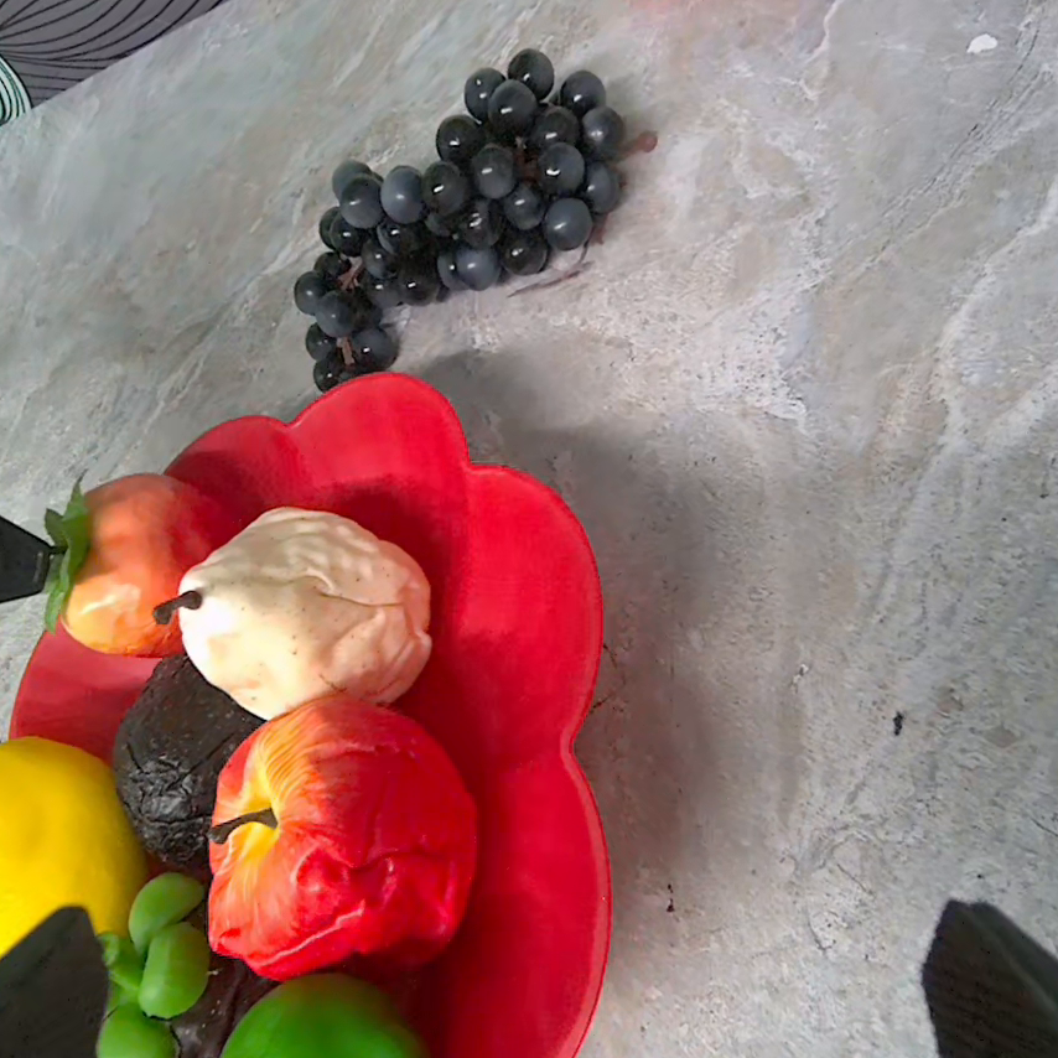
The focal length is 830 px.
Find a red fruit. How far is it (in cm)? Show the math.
Location: (343, 849)
Endpoints: (216, 838), (476, 838)
Size in pixels = 476 - 216 = 260 px
Physical size ≈ 7.1 cm
Depth = focal length × physical size / size in pixels = 830 × 7.1 / 260 = 22.7 cm
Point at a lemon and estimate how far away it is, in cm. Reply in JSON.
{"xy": [29, 849], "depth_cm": 25.5}
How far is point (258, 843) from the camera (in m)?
0.217
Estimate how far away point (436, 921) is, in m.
0.225
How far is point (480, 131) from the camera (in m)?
0.313
